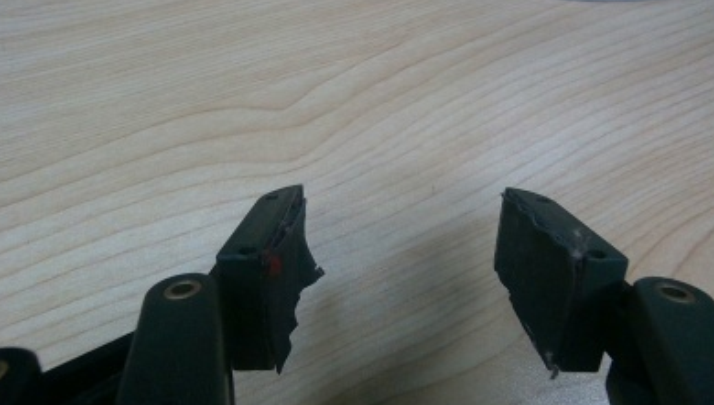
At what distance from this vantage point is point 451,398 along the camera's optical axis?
10.7cm

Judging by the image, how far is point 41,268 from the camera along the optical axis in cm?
13.2

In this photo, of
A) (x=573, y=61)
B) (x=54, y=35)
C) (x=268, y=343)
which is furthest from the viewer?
(x=54, y=35)

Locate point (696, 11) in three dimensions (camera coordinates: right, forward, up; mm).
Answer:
(151, 173, 85)

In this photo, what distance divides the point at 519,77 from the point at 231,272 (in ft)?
0.460

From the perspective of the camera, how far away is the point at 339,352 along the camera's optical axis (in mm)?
114

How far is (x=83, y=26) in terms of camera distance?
0.620ft

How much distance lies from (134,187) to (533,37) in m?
0.173

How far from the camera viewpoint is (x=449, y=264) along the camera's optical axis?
0.125 metres

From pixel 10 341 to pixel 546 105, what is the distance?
0.198 m

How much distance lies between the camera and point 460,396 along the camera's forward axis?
107 mm

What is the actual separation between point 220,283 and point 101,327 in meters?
0.076

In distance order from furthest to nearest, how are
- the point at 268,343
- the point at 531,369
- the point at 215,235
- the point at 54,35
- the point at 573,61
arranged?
the point at 54,35
the point at 573,61
the point at 215,235
the point at 531,369
the point at 268,343

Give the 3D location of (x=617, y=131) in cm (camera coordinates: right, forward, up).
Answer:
(9.7, 14.5, 2.7)

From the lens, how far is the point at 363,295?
12.2 centimetres

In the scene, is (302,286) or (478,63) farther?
(478,63)

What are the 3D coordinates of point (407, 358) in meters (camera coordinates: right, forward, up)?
(0.014, 0.112, -0.044)

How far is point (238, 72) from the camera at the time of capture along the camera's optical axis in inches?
6.66

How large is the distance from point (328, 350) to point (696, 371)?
0.281ft

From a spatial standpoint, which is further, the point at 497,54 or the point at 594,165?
the point at 497,54

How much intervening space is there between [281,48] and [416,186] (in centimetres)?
9.0

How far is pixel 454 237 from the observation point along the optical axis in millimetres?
129

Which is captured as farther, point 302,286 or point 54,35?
point 54,35
